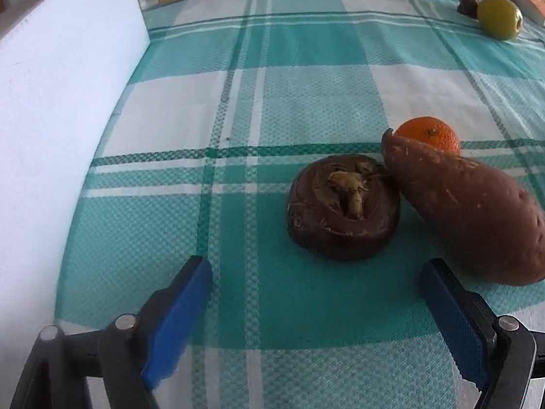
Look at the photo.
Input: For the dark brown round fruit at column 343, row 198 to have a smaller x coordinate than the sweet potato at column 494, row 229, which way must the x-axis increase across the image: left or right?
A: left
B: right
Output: B
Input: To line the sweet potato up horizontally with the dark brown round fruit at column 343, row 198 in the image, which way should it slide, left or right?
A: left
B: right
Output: A
